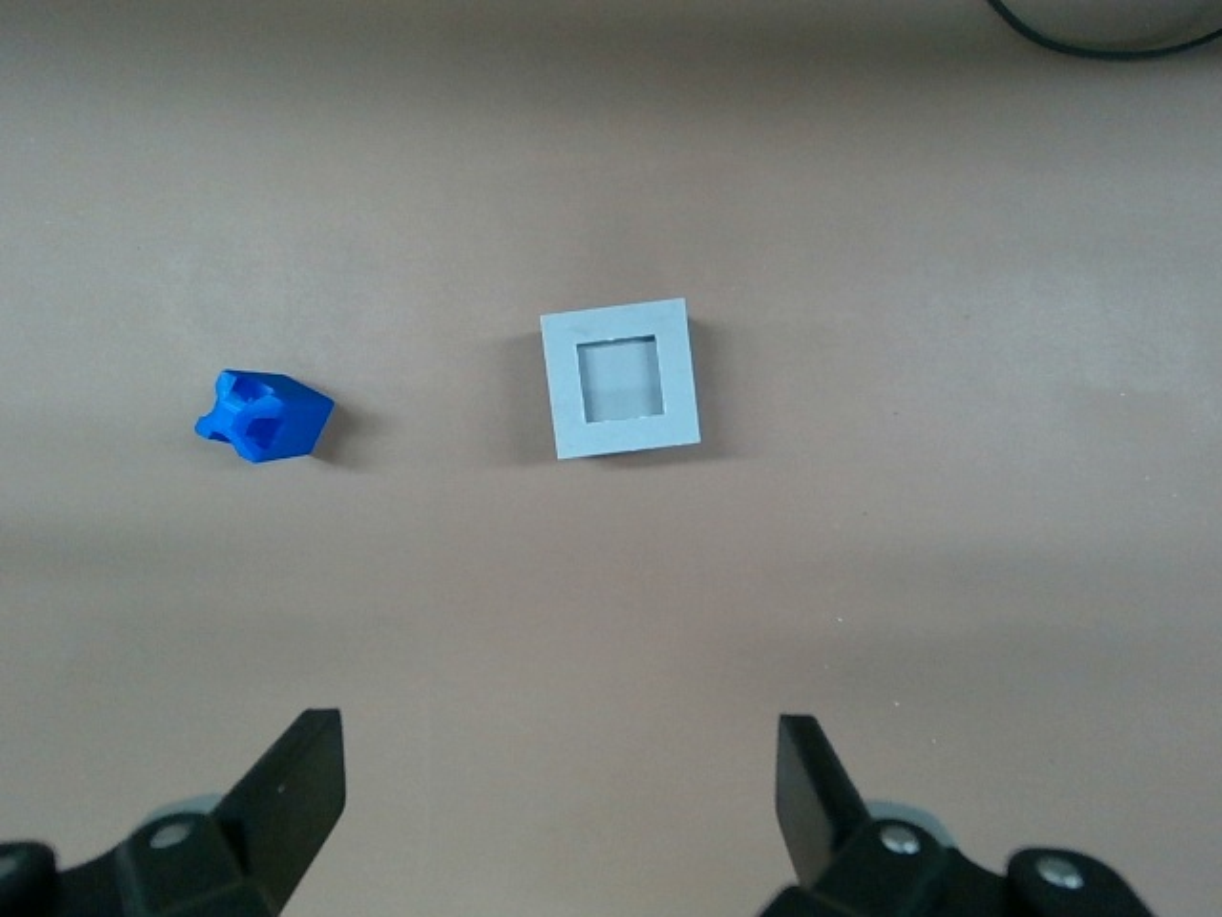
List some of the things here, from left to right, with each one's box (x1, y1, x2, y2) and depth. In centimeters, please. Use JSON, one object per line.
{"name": "blue plastic block", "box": [195, 369, 334, 462], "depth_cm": 45.4}
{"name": "blue plastic block", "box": [540, 298, 701, 458], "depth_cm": 47.0}

